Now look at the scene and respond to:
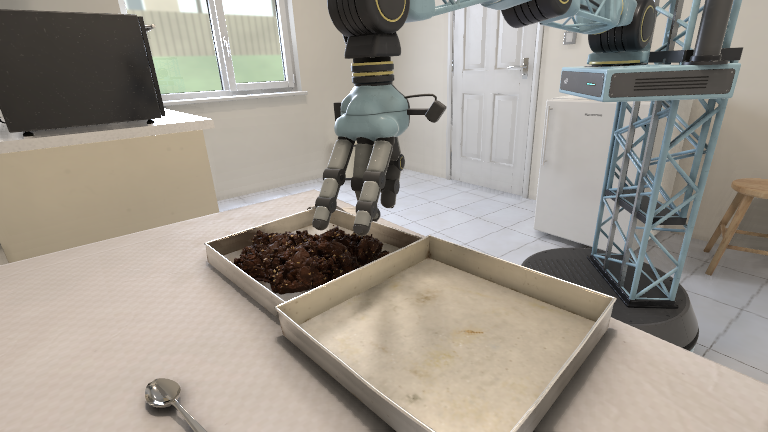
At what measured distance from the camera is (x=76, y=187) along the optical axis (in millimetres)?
1143

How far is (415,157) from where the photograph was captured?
4.134 m

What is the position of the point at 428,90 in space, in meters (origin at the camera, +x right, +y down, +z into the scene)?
(0.430, -1.212, 3.749)

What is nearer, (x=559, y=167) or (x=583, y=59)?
(x=559, y=167)

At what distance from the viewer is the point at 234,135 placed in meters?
3.438

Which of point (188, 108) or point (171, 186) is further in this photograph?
point (188, 108)

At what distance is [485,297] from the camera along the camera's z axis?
0.524 meters

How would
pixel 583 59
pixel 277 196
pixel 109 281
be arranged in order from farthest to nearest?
pixel 277 196
pixel 583 59
pixel 109 281

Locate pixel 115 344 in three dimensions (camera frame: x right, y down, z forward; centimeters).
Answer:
(-32.3, 15.5, 46.7)

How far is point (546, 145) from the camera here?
89.92 inches

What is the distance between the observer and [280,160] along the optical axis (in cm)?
377.0

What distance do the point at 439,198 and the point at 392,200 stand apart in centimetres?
270.6

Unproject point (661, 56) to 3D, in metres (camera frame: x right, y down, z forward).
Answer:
(0.767, -0.441, 1.073)

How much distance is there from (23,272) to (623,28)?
1.452 metres

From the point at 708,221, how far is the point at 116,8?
4.093 meters

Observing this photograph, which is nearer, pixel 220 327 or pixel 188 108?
pixel 220 327

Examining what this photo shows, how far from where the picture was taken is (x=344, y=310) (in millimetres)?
509

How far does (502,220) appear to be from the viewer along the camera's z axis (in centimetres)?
277.2

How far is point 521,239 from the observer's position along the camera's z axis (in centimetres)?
246.1

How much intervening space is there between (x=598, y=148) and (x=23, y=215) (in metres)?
2.385

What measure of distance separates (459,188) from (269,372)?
3255 millimetres

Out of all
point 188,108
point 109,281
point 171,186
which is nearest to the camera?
point 109,281

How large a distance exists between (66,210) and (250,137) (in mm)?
2506
